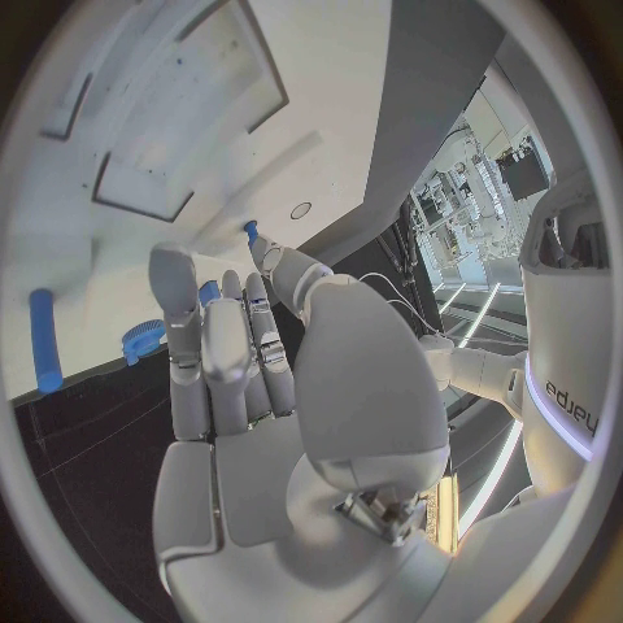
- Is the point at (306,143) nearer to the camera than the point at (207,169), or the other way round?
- The point at (207,169)
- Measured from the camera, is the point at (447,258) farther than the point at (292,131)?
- Yes
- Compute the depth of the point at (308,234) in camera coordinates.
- Around 23.1 cm
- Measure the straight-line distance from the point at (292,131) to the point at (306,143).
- Around 1.6 cm
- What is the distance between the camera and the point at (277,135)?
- Around 7.4 cm
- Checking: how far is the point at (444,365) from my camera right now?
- Around 36.2 cm
